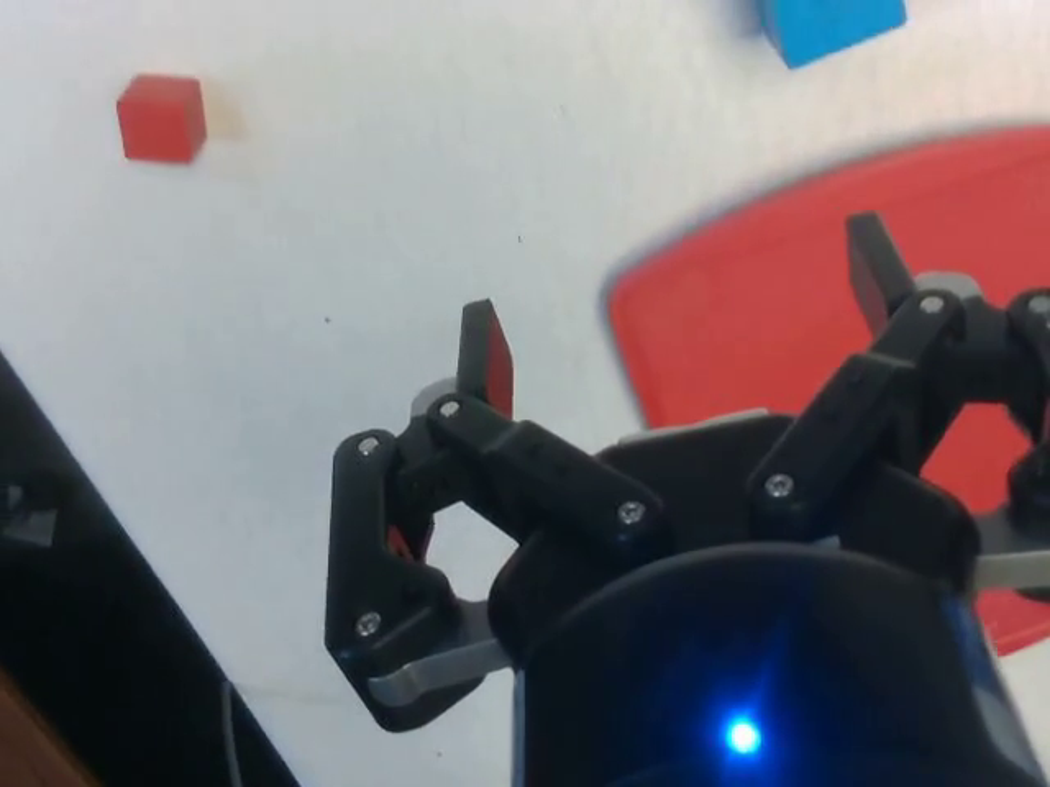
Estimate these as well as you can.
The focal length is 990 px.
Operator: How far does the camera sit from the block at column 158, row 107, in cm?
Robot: I'd estimate 43.5 cm.
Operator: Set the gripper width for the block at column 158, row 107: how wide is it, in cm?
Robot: My estimate is 3.7 cm.
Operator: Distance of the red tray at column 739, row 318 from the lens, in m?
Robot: It's about 0.537 m away.
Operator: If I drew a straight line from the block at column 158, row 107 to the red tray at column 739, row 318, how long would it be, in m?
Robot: Best guess: 0.303 m.
